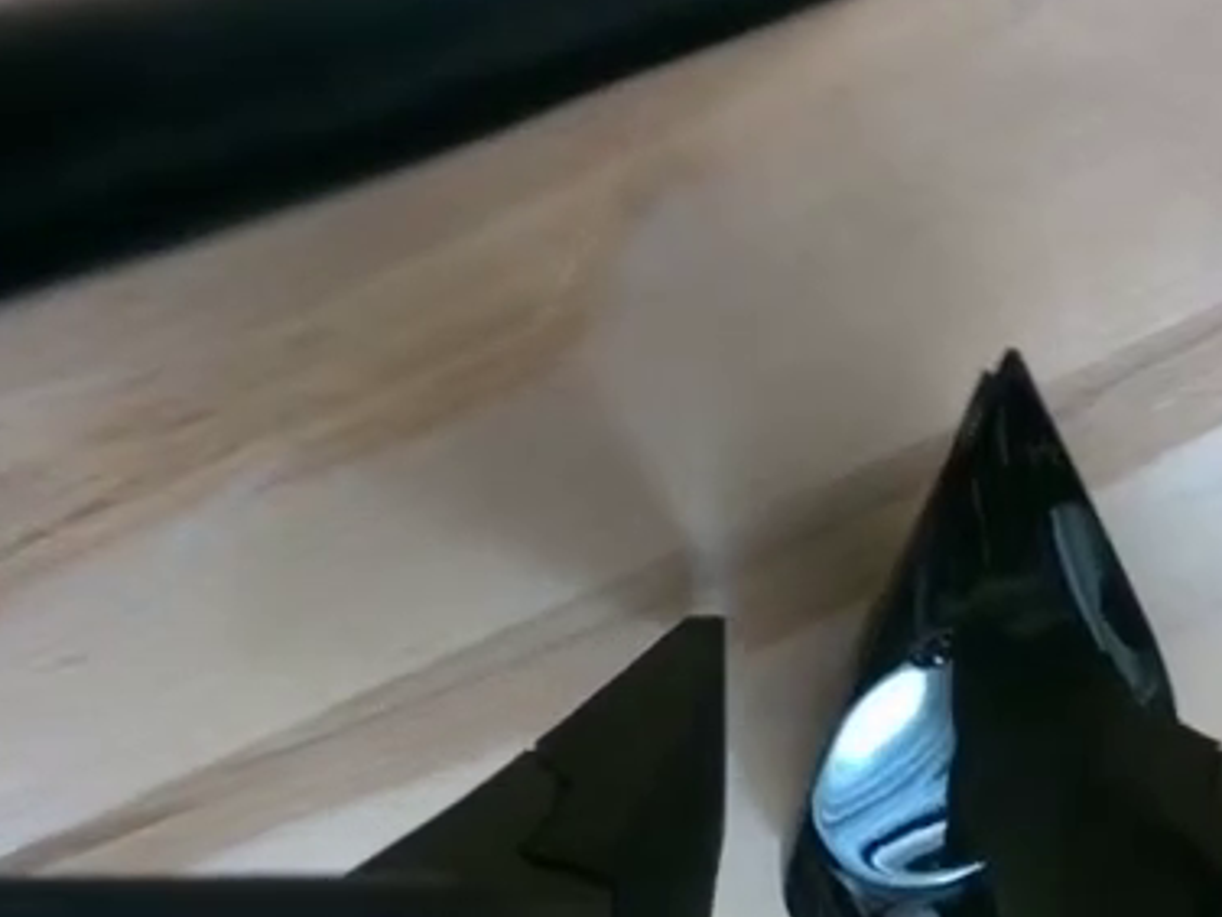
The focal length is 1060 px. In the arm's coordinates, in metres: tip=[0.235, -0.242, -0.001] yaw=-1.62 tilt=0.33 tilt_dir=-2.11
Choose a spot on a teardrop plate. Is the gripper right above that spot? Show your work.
Teardrop plate: pixel (892, 772)
Going straight down, the gripper lands at: (849, 672)
Gap right in the image ≈ 0.004 m
Gap up in the image ≈ -0.012 m
Image right, in the arm's axes = (cos(yaw), sin(yaw)) = (cos(-1.62), sin(-1.62)) = (-0.049, -0.999)
Image up, in the arm's axes = (-sin(yaw), cos(yaw)) = (0.999, -0.049)
Move = gap right × image right + gap up × image up = 0.004 × (-0.049, -0.999) + (-0.012) × (0.999, -0.049) = (-0.012, -0.003) m
New position = tip + move = (0.235, -0.242) + (-0.012, -0.003) = (0.223, -0.245) m
Distance to move = √((-0.012)² + (-0.003)²) = 0.012 m
Lined up (within 0.02 m)? 0.012 < 0.02, so yes
